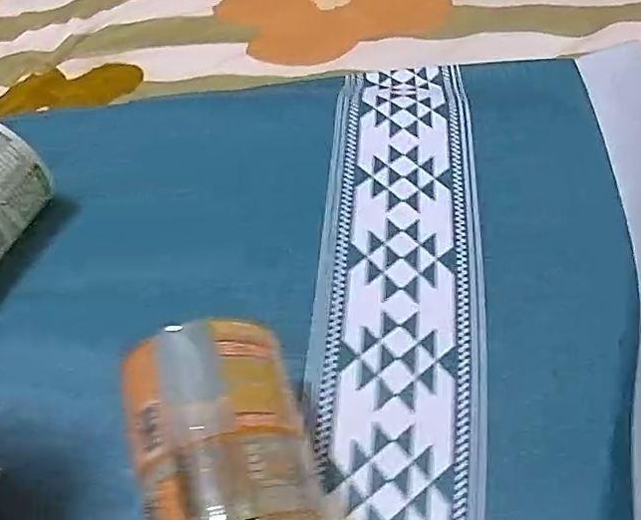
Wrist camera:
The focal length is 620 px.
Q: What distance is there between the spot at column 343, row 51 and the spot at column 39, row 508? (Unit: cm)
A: 58.9
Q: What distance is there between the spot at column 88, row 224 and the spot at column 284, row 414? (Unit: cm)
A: 17.8
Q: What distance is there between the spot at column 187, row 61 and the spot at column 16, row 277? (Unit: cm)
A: 48.2
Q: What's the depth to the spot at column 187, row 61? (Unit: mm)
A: 706
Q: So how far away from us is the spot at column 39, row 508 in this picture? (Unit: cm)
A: 22.0
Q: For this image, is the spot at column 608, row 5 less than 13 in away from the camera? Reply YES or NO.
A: NO
